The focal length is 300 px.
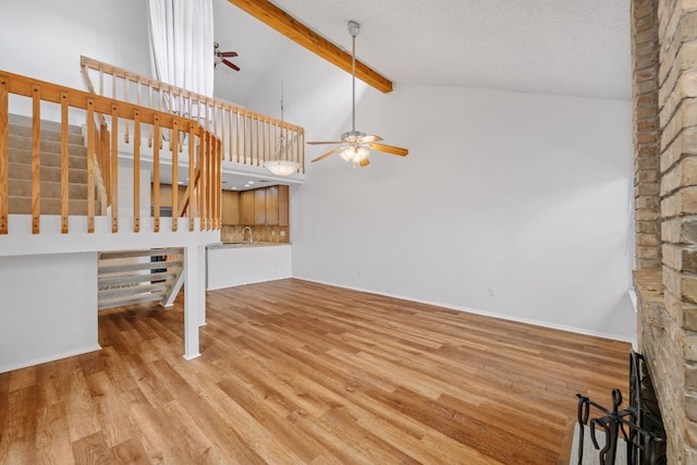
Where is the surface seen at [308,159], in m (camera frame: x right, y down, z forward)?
(-0.92, -1.68, 6.90)

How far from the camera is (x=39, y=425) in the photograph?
1.94m

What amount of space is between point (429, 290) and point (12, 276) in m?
4.88

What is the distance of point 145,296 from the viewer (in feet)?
14.7

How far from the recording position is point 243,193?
8312 millimetres

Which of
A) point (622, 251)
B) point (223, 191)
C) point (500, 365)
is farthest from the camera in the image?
point (223, 191)

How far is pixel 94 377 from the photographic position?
2.55 metres

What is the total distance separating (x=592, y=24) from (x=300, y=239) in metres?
5.92

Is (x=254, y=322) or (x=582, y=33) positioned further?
(x=254, y=322)

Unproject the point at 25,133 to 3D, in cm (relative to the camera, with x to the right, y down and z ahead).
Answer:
(-388, -119, 360)

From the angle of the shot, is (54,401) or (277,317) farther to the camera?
(277,317)

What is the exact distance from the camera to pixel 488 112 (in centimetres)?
419

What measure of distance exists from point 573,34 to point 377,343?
10.6 ft

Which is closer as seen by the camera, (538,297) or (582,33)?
(582,33)

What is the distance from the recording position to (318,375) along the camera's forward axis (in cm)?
260

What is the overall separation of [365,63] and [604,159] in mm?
3350

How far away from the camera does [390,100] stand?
531 cm

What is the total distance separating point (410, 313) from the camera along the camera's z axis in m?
4.39

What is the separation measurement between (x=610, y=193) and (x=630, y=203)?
0.67 ft

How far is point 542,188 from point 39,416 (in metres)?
5.21

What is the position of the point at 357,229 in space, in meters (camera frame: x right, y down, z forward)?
(0.18, -0.06, 5.89)

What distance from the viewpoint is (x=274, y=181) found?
6516mm

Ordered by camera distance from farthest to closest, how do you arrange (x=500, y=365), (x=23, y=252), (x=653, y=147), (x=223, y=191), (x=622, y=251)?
(x=223, y=191)
(x=622, y=251)
(x=500, y=365)
(x=23, y=252)
(x=653, y=147)
